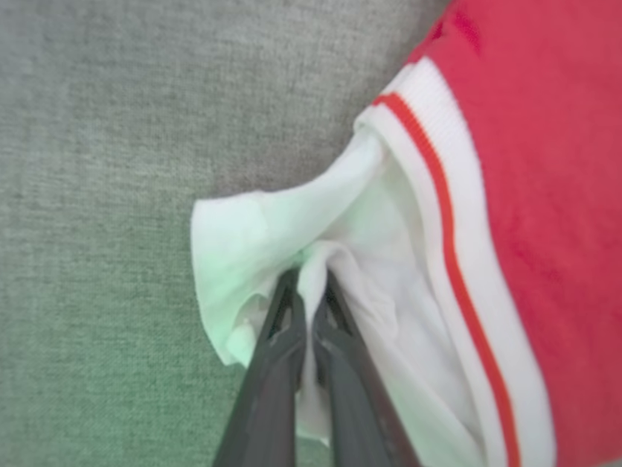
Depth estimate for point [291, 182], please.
about 3.6 in
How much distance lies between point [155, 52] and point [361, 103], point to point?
about 2.0 in
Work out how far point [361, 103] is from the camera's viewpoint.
about 3.5 in
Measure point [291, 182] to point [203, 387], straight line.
about 2.4 in
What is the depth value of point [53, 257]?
about 3.5 in
